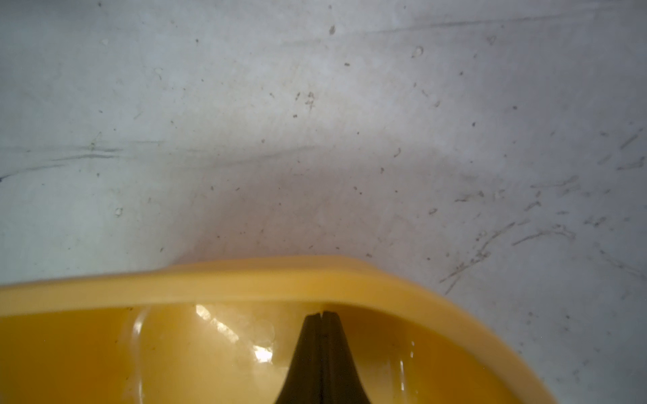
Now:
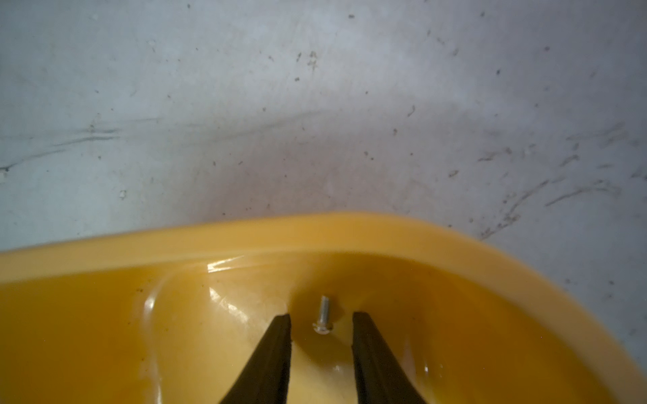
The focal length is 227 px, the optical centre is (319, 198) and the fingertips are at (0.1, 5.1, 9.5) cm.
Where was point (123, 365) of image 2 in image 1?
[107, 383]
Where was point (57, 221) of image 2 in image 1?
[48, 234]
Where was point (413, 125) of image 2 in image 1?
[399, 165]
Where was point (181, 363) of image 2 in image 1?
[166, 382]
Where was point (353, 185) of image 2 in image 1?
[343, 216]
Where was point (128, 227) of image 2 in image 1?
[120, 247]
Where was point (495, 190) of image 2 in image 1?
[469, 229]
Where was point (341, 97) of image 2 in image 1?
[335, 135]
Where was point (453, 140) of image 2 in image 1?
[433, 182]
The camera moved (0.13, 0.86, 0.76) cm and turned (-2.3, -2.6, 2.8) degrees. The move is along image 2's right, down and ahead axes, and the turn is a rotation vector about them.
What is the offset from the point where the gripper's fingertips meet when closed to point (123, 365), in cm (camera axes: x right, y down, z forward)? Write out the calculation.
Same point in image 1: (107, 383)
Lens distortion: small
Without the rotation = (107, 383) rotated by (2.3, 2.6, -2.8) degrees = (140, 371)
Parallax in x = 140 − 123 = 17 px
Pixels from centre = 140 − 319 = -179 px
Depth = (focal length × move right − pixels from centre × move ahead) / parallax = (227 × 0.13 − (-179) × 0.76) / 17 = (29.51 − (-136.04)) / 17 = 165.55 / 17 = 9.7 cm
Right of the camera ≈ -8.4 cm
Down from the camera ≈ 6.7 cm
Offset = (right, down, depth) − fingertips = (-8.4, 6.7, 9.7) − (0.1, 5.1, 9.5) = (-8.5, 1.6, 0.2) cm
Between the fingers? no
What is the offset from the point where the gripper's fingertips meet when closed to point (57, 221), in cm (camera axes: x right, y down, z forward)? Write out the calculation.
Same point in image 1: (48, 234)
Lens distortion: small
Without the rotation = (48, 234) rotated by (2.3, 2.6, -2.8) degrees = (75, 235)
Parallax in x = 75 − 57 = 18 px
Pixels from centre = 75 − 319 = -244 px
Depth = (focal length × move right − pixels from centre × move ahead) / parallax = (227 × 0.13 − (-244) × 0.76) / 18 = (29.51 − (-185.44)) / 18 = 214.95 / 18 = 11.9 cm
Right of the camera = (x − centre x) × depth / focal length = (57 − 319) × 11.9 / 227 = -13.7 cm
Down from the camera = (y − centre y) × depth / focal length = (221 − 198) × 11.9 / 227 = 1.2 cm
Offset = (right, down, depth) − fingertips = (-13.7, 1.2, 11.9) − (0.1, 5.1, 9.5) = (-13.8, -3.9, 2.4) cm
Between the fingers? no
